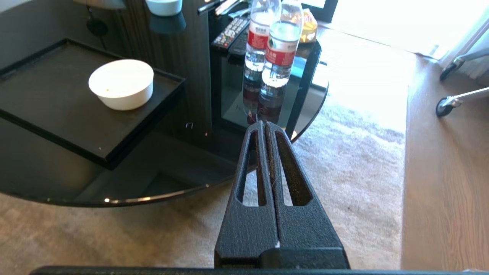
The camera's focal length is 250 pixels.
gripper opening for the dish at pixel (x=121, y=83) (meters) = 0.12
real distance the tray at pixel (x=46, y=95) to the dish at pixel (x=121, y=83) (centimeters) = 15
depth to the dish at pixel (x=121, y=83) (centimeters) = 50
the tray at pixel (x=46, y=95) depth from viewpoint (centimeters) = 49
